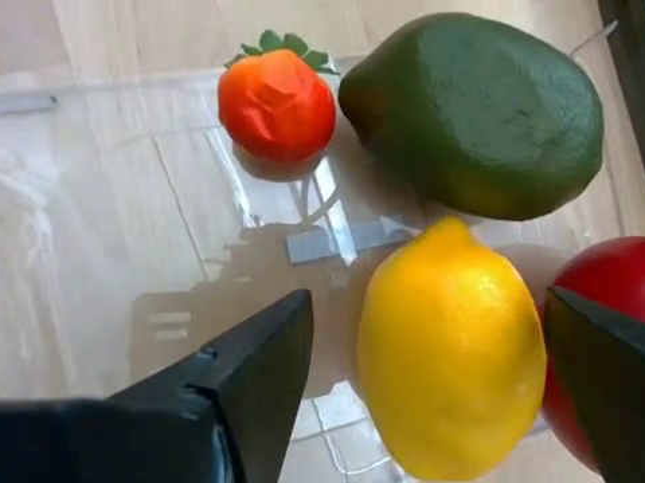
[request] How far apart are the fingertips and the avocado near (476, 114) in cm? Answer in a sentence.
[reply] Right now, the avocado near (476, 114) is 5.3 cm from the gripper tips.
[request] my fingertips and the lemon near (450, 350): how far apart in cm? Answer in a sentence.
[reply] The straight-line distance between the gripper tips and the lemon near (450, 350) is 1.3 cm.
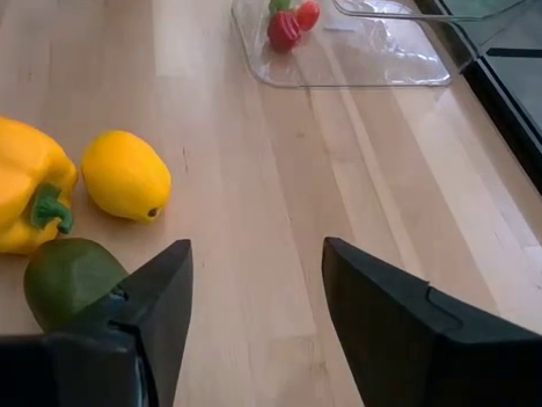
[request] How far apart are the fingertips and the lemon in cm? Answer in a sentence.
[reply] Right now, the lemon is 14.5 cm from the gripper tips.
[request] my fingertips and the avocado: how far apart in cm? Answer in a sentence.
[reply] The straight-line distance between the gripper tips and the avocado is 12.1 cm.
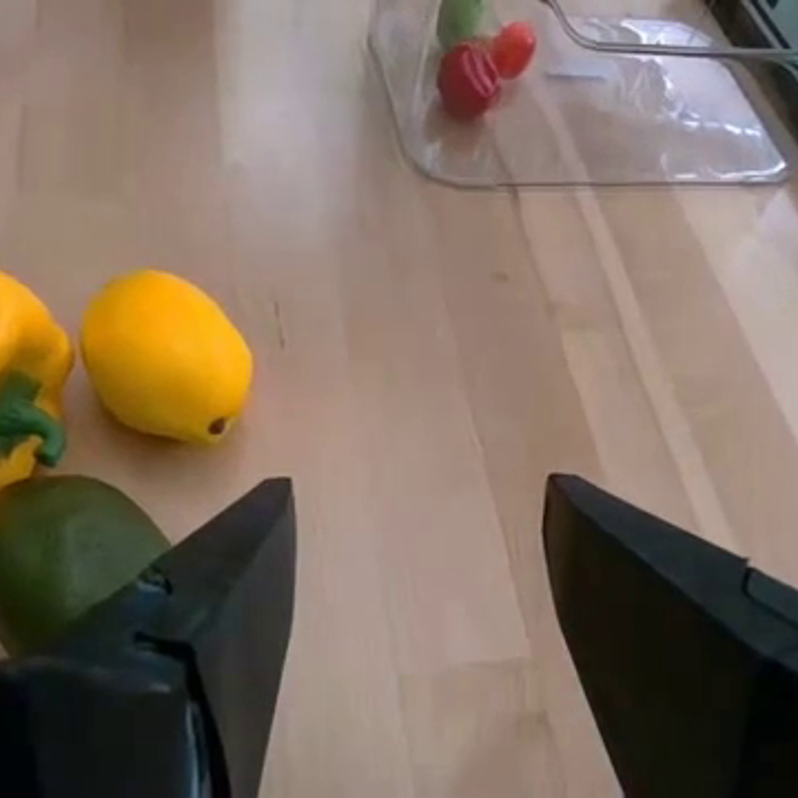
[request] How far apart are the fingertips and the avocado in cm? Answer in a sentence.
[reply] Right now, the avocado is 12.1 cm from the gripper tips.
